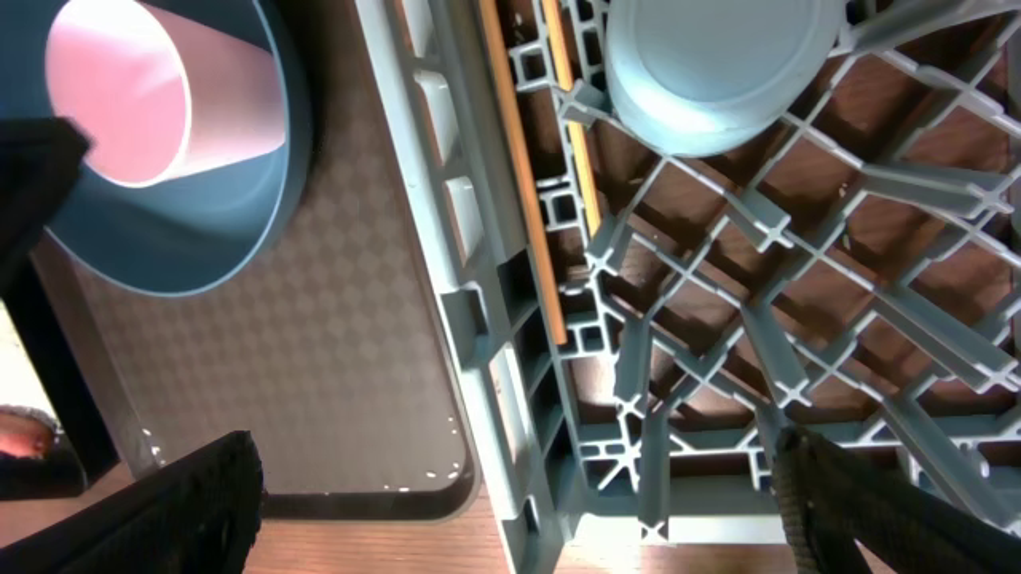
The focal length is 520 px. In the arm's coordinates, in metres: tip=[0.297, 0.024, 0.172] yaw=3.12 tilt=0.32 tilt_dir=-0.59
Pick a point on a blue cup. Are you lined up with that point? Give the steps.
Blue cup: at (726, 64)
Where the gripper would land: (600, 272)
Error right in the image ≈ 0.038 m
Error up in the image ≈ 0.079 m
Image right, in the arm's axes = (cos(yaw), sin(yaw)) = (cos(3.12), sin(3.12)) = (-1.000, 0.022)
Image up, in the arm's axes = (-sin(yaw), cos(yaw)) = (-0.022, -1.000)
Move = error right × image right + error up × image up = 0.038 × (-1.000, 0.022) + 0.079 × (-0.022, -1.000) = (-0.040, -0.078) m
New position = tip + move = (0.297, 0.024) + (-0.040, -0.078) = (0.257, -0.054) m
Distance to move = √((-0.040)² + (-0.078)²) = 0.088 m
Lined up (within 0.02 m)? 0.088 ≥ 0.02, so no
